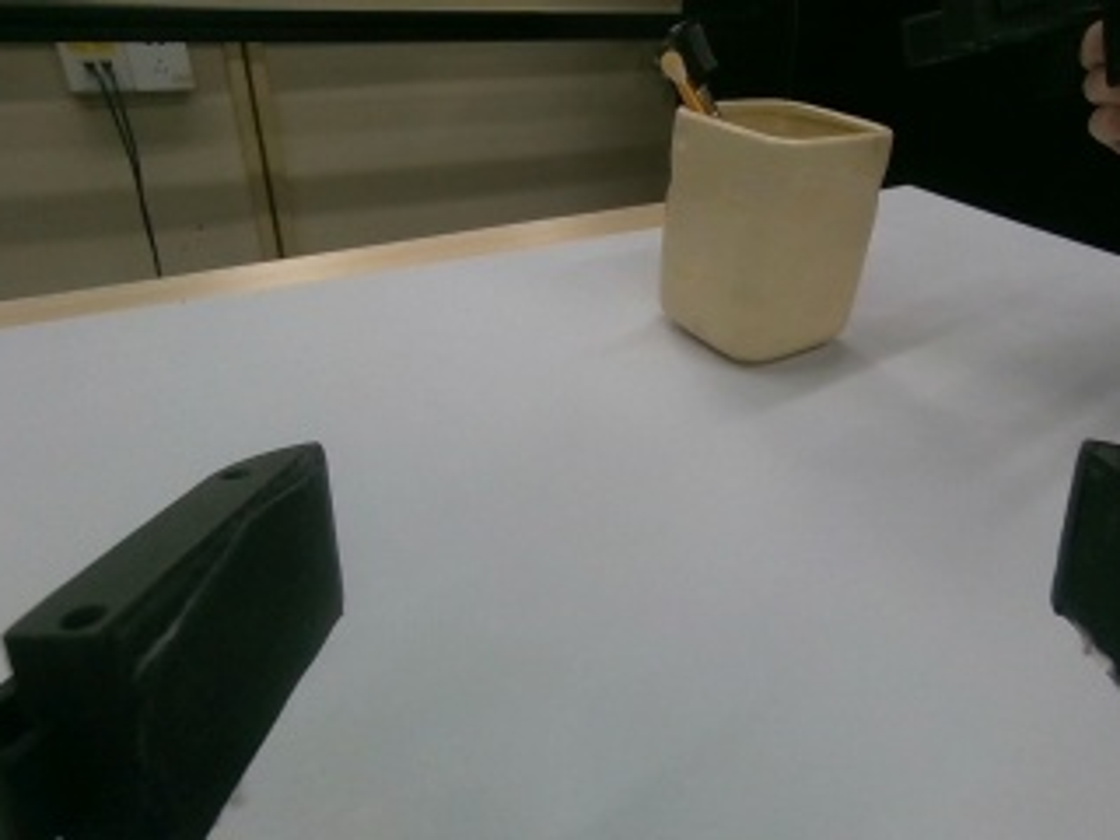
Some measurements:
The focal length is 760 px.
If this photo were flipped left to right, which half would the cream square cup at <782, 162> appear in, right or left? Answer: left
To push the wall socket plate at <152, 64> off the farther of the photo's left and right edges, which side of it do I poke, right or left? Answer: left
